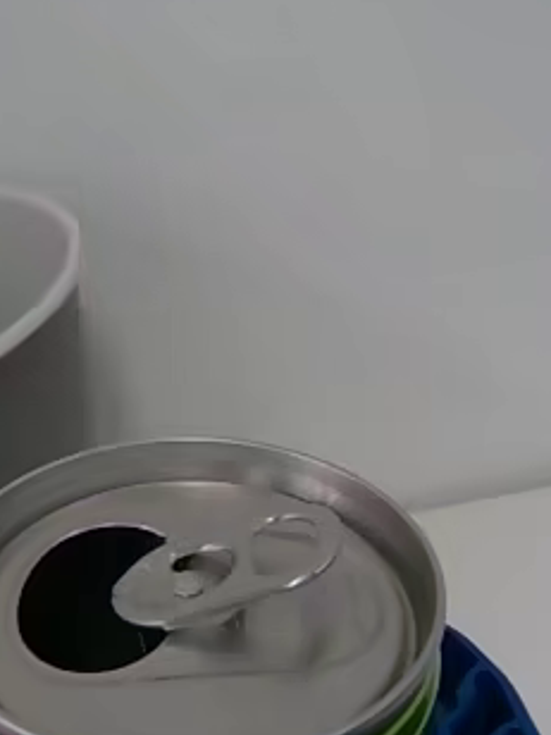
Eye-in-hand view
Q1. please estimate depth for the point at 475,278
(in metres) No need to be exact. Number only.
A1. 0.47

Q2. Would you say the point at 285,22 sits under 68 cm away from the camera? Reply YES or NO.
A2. YES

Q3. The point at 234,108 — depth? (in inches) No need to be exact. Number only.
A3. 16

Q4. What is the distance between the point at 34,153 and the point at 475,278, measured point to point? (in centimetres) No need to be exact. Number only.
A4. 22

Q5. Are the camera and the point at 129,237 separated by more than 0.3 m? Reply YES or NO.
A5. YES

